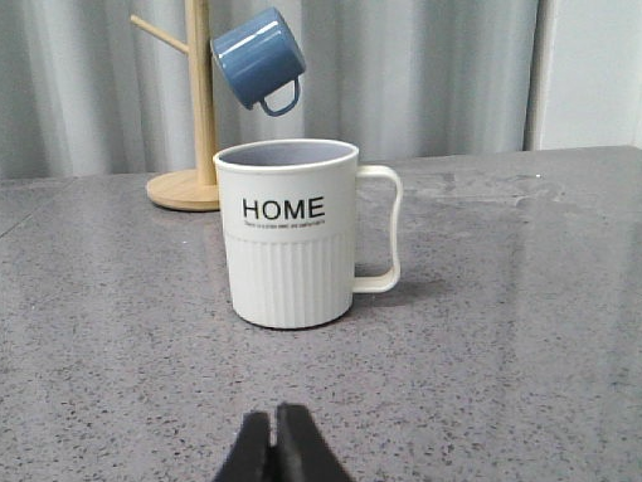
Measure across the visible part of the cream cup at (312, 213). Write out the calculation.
True size ≈ 11.9 cm
Endpoints: (304, 139), (324, 324)
Size in the image = √((324 - 304)² + (324 - 139)²) = 186 px
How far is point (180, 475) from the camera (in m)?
0.251
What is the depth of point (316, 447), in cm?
9.6
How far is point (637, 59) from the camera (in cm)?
72.0
